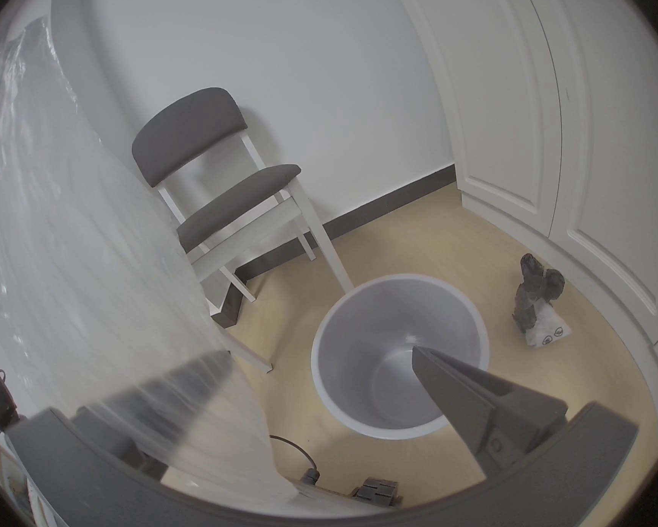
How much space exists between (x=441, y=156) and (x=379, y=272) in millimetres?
656

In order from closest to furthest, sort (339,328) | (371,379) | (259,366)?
1. (339,328)
2. (371,379)
3. (259,366)

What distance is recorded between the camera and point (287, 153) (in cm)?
68.9

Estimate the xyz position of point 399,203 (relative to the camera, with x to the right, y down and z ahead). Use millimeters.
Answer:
(339, -283, 889)

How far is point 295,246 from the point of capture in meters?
0.920

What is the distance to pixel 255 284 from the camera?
934 millimetres

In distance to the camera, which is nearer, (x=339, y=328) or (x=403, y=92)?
(x=339, y=328)

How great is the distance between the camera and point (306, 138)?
0.667m

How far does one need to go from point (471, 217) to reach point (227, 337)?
903 mm

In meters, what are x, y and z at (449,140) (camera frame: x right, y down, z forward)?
(0.576, -0.566, 0.743)

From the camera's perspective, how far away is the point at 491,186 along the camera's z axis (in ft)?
1.598

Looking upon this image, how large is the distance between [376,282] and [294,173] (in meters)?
0.240

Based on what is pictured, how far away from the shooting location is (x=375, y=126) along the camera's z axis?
2.218ft

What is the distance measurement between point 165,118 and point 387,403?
0.990 meters

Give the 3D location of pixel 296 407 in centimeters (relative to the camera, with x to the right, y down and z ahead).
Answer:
(-7.7, 36.5, 42.9)

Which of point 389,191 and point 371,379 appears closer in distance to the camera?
point 371,379

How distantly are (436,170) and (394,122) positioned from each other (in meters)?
0.314

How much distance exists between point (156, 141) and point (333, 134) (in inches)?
24.94

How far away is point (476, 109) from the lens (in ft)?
1.210

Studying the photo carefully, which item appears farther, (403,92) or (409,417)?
(403,92)

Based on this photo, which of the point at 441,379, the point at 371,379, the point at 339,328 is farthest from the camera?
the point at 371,379

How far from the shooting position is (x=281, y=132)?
0.637m

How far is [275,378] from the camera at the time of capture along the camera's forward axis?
51.5cm
